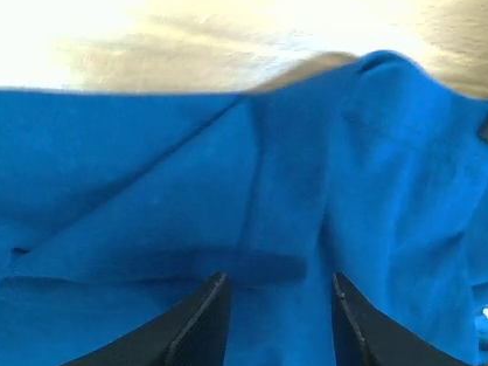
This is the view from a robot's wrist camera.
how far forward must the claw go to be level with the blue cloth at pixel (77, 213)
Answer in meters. Around 0.012 meters
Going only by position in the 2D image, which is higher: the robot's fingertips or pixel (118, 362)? The robot's fingertips
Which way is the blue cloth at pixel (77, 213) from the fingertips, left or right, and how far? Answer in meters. Left: 0.062 meters
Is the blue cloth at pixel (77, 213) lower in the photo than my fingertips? No
